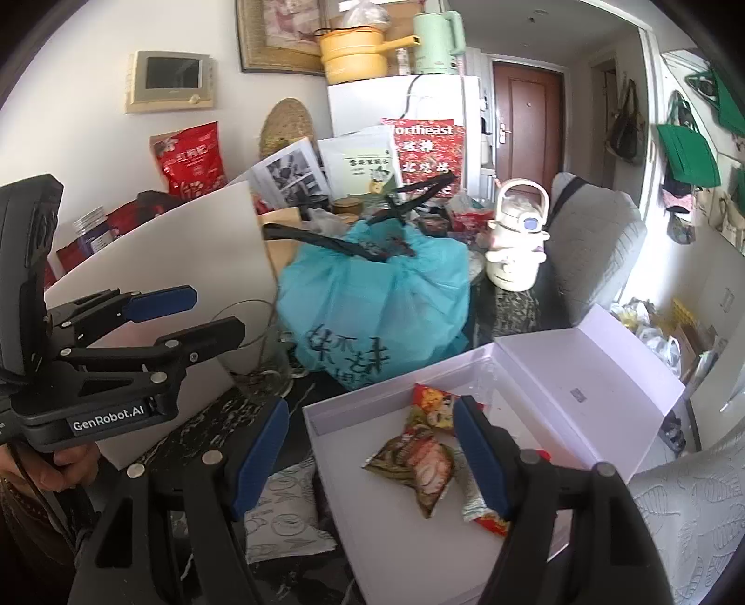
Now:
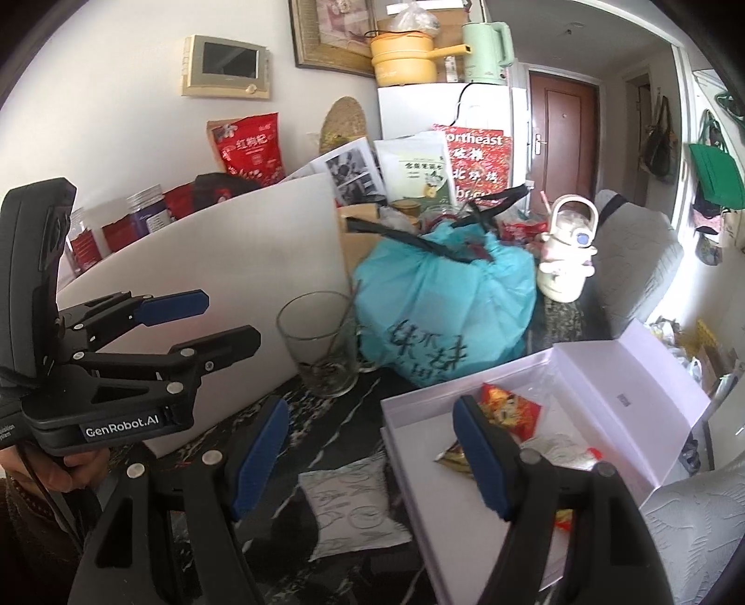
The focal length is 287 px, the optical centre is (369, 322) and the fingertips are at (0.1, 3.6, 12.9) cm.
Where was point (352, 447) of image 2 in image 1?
[286, 453]
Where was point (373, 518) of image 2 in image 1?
[295, 526]
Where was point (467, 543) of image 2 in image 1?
[399, 551]
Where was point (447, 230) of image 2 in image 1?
[362, 227]
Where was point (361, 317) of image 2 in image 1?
[283, 323]
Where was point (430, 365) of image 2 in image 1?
[350, 369]
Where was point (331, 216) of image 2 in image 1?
[254, 224]
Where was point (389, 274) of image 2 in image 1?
[306, 278]
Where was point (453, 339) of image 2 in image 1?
[370, 342]
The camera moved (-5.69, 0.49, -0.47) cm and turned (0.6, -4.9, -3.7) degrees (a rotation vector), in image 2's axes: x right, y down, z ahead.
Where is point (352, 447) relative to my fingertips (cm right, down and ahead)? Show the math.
Match in image 1: (286, 453)
Lens distortion: too large to triangulate
Depth by eye: about 29.2 cm
Right of the camera: about -1.8 cm
Down from the camera: about 13.6 cm
From the fingertips = (right, down, depth) - fingertips = (-1.8, 13.6, 29.2) - (0.1, 3.6, 12.9) = (-1.9, 10.0, 16.3) cm
Between the fingers? no
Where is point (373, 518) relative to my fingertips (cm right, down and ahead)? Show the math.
Match in image 1: (295, 526)
Lens distortion: too large to triangulate
Depth by eye: about 18.6 cm
Right of the camera: about 0.3 cm
Down from the camera: about 15.3 cm
From the fingertips = (right, down, depth) - fingertips = (0.3, 15.3, 18.6) - (0.1, 3.6, 12.9) = (0.2, 11.7, 5.7) cm
Between the fingers? no
